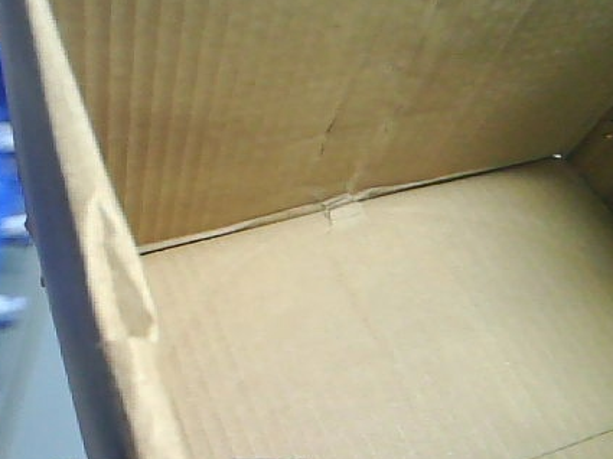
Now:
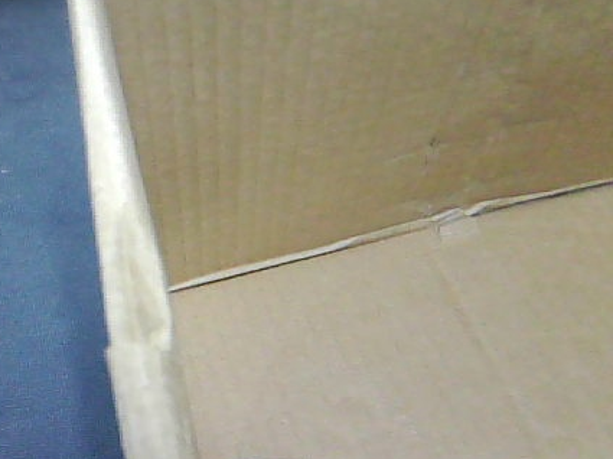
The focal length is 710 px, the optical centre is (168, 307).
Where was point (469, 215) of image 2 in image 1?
[356, 201]
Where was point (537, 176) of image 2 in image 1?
[413, 164]
